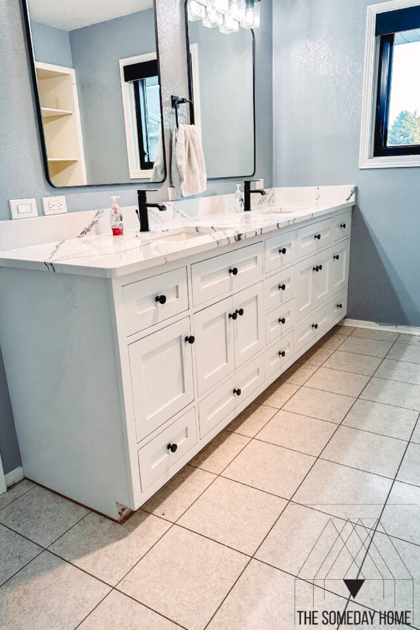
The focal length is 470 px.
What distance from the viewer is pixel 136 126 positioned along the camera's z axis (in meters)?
2.22

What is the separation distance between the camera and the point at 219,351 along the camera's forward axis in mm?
1950

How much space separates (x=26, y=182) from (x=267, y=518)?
1515mm

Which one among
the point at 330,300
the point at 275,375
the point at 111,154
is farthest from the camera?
the point at 330,300

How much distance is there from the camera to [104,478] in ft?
5.34

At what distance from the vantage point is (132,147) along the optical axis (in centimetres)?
222

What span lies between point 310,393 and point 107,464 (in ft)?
4.19

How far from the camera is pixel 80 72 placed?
1.92m

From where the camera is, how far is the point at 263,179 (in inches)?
135

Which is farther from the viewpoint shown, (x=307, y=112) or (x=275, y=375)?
(x=307, y=112)

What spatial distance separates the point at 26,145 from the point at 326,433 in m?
1.73

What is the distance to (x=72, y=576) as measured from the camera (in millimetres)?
1441

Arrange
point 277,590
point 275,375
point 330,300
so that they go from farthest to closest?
point 330,300 → point 275,375 → point 277,590

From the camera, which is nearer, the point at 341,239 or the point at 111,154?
the point at 111,154

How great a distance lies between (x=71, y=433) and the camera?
1.67m

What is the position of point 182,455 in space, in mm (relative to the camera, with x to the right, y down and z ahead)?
(-104, 537, 1794)

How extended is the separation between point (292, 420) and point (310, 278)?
947mm

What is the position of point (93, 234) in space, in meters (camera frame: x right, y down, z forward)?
(-0.51, -0.35, 2.07)

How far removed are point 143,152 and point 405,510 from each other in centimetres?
190

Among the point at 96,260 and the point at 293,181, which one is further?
the point at 293,181

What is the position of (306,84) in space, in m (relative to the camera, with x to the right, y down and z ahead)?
(0.67, -1.61, 3.26)

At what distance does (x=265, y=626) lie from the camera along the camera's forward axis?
125 cm

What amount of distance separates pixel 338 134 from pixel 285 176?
0.47 meters
